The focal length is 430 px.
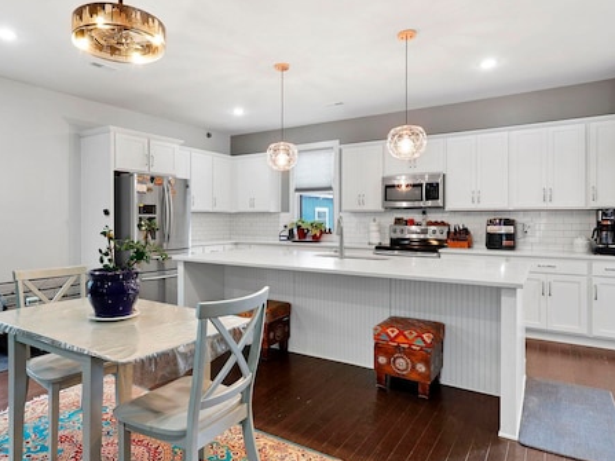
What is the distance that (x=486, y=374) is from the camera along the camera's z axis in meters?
3.16

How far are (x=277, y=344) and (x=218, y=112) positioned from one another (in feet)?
10.7

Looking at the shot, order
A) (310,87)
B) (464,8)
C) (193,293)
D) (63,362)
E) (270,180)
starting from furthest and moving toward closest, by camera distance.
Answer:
(270,180) → (310,87) → (193,293) → (464,8) → (63,362)

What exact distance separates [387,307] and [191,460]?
2.16m

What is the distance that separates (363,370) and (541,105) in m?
3.63

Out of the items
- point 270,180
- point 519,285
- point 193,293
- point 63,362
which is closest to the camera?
point 63,362

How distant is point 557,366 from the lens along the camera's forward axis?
12.8ft

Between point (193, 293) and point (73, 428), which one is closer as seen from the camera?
point (73, 428)

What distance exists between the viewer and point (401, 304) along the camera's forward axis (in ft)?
11.1

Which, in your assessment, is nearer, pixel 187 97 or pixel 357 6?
pixel 357 6

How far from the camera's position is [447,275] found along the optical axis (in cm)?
278

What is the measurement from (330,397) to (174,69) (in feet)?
10.4

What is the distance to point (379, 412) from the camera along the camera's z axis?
9.30 ft

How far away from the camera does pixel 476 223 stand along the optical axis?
17.8 feet

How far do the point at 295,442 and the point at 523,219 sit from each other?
3979mm

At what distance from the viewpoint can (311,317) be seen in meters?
3.77

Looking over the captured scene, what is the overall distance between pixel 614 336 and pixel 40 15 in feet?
18.2

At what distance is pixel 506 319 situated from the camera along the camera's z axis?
2.62 m

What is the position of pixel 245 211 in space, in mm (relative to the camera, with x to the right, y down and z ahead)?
(-1005, -310, 6718)

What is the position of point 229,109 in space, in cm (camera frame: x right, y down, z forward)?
(-104, -158, 544)

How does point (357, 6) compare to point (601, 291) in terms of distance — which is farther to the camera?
point (601, 291)

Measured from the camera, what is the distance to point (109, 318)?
6.32 feet

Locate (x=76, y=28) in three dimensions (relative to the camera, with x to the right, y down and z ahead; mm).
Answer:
(-1129, -989, 1938)
